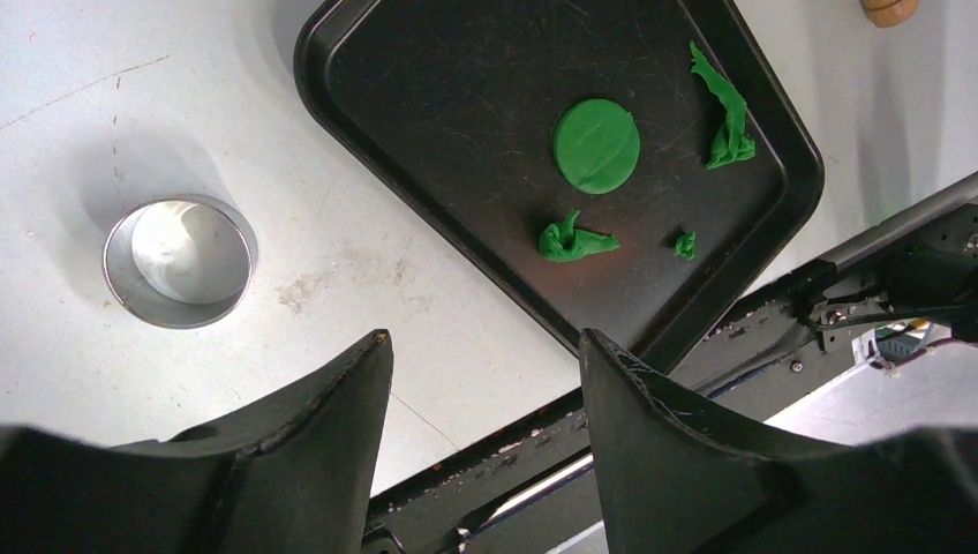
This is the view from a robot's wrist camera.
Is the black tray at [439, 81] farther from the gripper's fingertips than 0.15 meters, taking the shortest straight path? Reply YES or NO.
YES
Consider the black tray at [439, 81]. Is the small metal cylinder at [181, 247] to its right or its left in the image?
left
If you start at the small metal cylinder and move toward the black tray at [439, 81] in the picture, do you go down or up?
up
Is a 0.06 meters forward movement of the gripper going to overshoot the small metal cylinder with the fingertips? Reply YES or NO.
NO
